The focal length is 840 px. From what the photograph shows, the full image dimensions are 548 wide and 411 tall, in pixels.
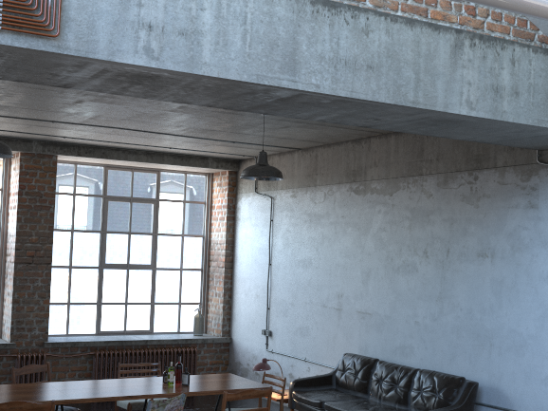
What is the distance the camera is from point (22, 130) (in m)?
12.1

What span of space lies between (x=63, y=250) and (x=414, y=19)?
9.32 metres

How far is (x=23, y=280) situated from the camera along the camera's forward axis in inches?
514

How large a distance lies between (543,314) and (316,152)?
16.5 feet

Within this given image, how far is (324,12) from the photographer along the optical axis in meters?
5.89

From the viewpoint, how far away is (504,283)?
8677 mm

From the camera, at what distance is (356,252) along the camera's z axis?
36.9 ft

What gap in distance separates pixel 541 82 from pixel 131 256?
929 centimetres

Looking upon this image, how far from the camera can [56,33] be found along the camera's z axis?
5003mm

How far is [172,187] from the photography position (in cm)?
1504

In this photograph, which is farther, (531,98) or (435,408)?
(435,408)

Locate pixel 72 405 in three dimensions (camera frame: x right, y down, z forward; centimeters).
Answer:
(-290, 290, 1243)

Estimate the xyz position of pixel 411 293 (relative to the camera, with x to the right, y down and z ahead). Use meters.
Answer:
(1.66, 1.07, 10.11)

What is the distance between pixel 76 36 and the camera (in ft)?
16.7

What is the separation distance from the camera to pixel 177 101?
6.45 m

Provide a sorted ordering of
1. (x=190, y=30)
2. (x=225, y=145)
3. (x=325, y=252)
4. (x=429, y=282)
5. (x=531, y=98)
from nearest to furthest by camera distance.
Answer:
1. (x=190, y=30)
2. (x=531, y=98)
3. (x=429, y=282)
4. (x=325, y=252)
5. (x=225, y=145)

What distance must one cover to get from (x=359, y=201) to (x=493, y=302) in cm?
291

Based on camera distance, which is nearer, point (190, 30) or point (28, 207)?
point (190, 30)

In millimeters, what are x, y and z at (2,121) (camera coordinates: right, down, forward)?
(-3516, -1096, 11257)

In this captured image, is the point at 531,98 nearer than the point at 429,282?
Yes

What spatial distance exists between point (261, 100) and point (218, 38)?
839 millimetres

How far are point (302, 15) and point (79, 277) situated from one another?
30.9ft

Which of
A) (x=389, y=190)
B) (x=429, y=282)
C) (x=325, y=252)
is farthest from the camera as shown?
(x=325, y=252)
